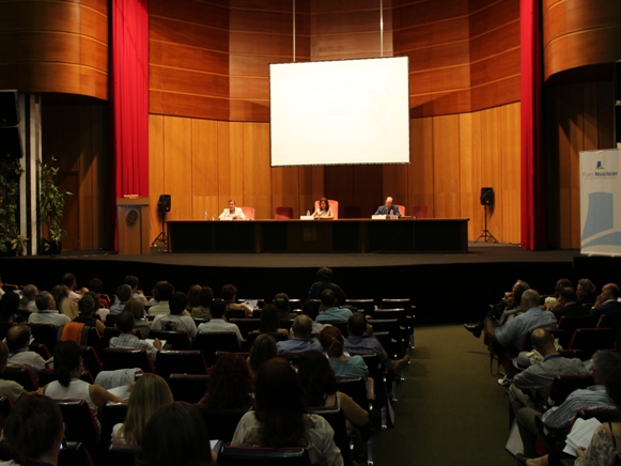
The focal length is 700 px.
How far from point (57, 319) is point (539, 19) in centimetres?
962

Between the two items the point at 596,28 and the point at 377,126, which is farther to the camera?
the point at 377,126

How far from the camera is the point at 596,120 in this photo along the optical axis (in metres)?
11.9

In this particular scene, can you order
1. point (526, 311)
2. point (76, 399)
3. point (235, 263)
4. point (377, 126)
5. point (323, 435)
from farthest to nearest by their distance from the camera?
point (377, 126), point (235, 263), point (526, 311), point (76, 399), point (323, 435)

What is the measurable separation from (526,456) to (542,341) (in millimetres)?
711

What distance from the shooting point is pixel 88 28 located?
12.2 meters

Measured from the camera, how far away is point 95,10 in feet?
40.7

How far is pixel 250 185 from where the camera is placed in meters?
15.1

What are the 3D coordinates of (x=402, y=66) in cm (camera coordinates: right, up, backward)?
(177, 321, -1344)

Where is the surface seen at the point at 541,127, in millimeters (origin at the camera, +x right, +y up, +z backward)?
(3979, 1815, -12003)

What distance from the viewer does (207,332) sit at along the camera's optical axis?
4.98 meters

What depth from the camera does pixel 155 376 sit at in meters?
2.63

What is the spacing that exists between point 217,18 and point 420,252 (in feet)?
23.7

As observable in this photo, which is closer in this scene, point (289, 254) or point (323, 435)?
point (323, 435)

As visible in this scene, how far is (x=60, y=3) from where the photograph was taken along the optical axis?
11.9m

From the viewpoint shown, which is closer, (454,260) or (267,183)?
(454,260)

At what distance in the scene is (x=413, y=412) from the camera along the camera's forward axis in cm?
515

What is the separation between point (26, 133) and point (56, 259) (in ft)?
8.69

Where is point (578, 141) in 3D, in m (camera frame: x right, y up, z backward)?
(4.64, 1.58, -12.05)

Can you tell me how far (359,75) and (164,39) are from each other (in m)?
4.06

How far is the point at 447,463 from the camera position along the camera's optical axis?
4.03m

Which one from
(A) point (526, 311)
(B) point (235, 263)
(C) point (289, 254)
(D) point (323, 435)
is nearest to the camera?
(D) point (323, 435)

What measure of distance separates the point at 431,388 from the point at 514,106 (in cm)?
865
